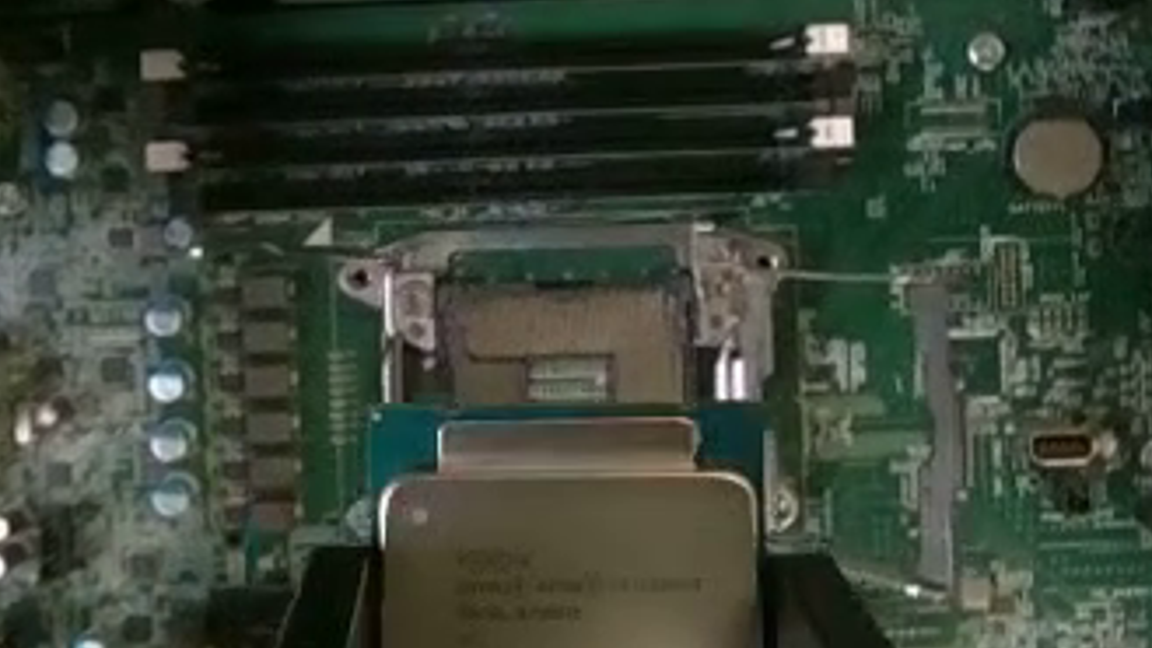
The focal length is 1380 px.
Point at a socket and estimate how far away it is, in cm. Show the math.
Location: (558, 327)
Endpoints: (442, 345), (688, 345)
Size in the image = 688 − 442 = 246 px
Real size ≈ 5.6 cm
Distance = focal length × real size ÷ size in the image = 1380 × 5.6 ÷ 246 = 31.4 cm
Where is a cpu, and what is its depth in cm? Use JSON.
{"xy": [565, 635], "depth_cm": 13.7}
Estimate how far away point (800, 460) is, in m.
0.321
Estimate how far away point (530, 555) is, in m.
0.139
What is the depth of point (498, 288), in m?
0.319
